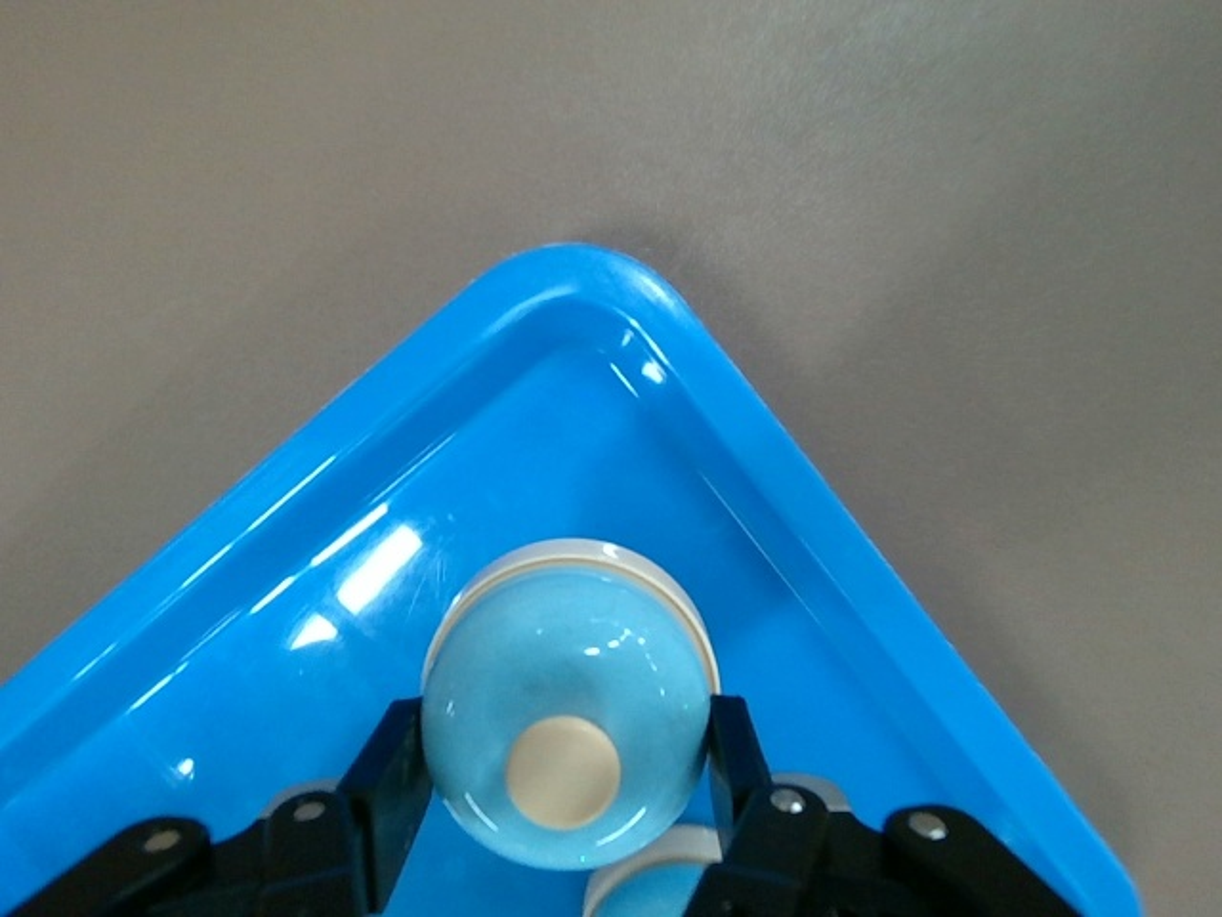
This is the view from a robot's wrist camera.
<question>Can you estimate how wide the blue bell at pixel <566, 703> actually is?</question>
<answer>around 0.055 m</answer>
